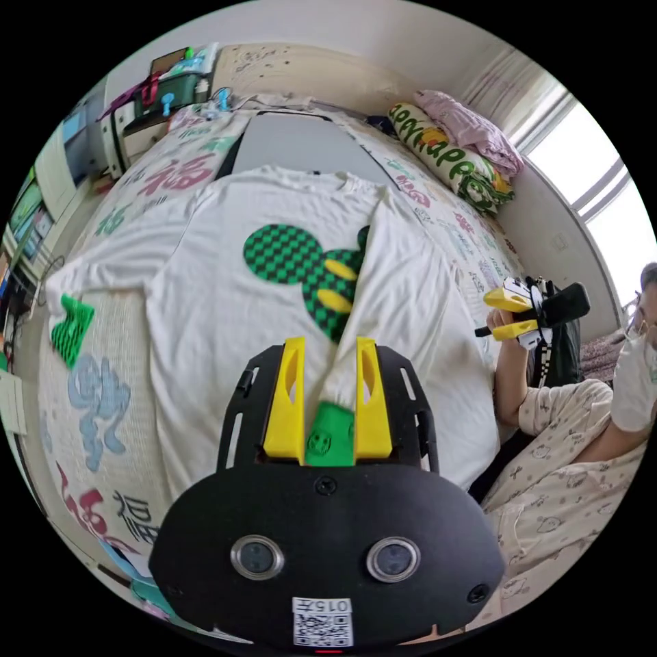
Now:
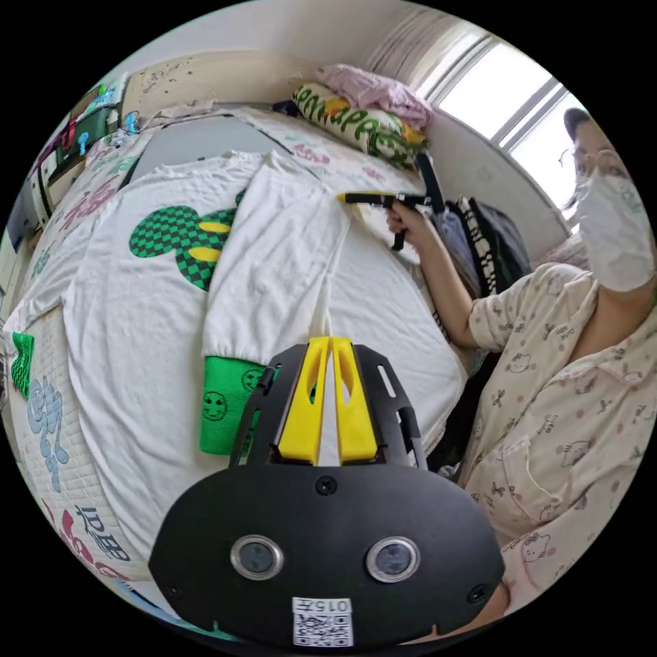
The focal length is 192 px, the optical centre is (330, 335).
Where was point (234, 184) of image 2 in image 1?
[354, 218]
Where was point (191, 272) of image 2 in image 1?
[318, 316]
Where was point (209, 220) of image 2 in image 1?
[334, 259]
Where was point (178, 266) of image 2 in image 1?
[305, 306]
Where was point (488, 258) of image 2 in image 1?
[549, 346]
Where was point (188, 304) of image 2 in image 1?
[315, 351]
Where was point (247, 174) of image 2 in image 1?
[365, 209]
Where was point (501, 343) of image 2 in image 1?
[537, 433]
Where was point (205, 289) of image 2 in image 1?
[334, 341]
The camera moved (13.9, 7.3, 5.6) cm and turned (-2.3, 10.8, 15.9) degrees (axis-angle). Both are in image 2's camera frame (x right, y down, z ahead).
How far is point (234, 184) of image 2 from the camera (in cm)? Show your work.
In image 1: (354, 218)
Lens distortion: too large to triangulate
Depth by eye ≈ 35.7 cm
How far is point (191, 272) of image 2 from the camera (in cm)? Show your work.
In image 1: (318, 316)
Lens distortion: too large to triangulate
Depth by eye ≈ 25.2 cm
